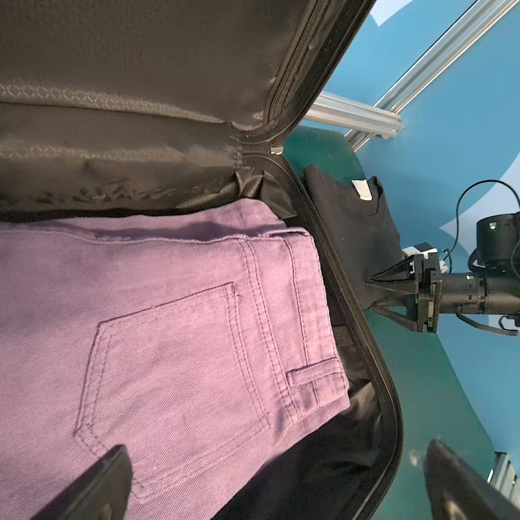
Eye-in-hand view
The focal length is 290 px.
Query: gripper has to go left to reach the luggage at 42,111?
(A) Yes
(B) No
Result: (A)
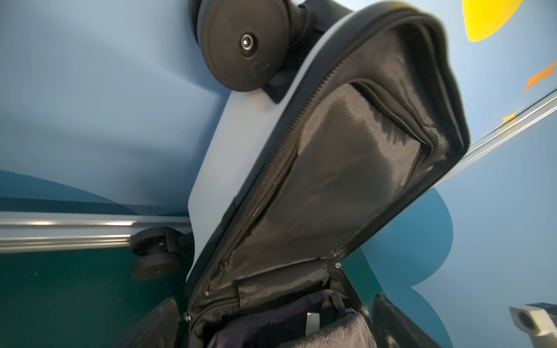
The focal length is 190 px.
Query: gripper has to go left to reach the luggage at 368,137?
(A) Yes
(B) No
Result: (B)
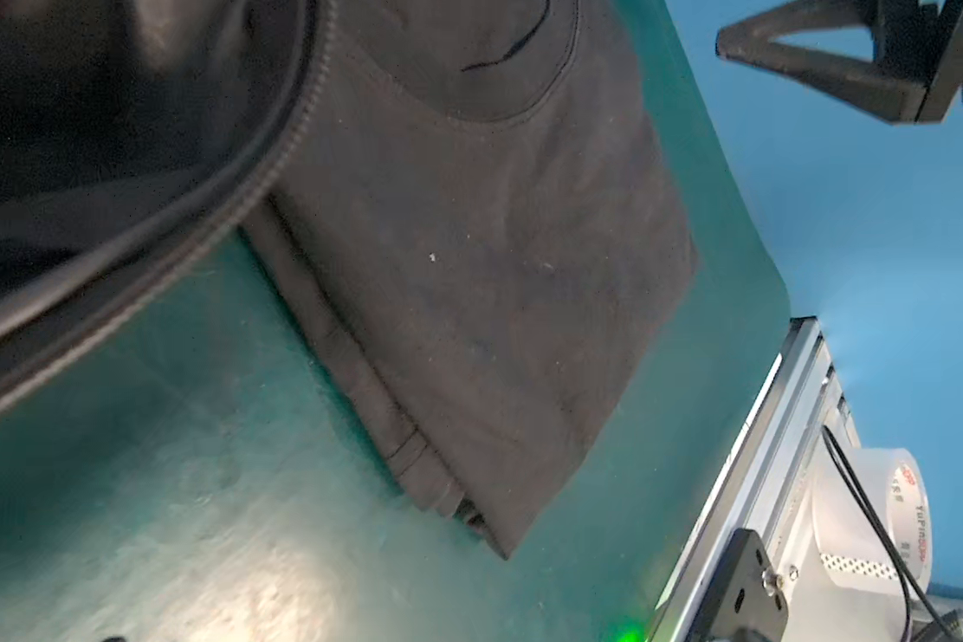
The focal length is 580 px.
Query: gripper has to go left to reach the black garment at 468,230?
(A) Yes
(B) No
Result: (B)
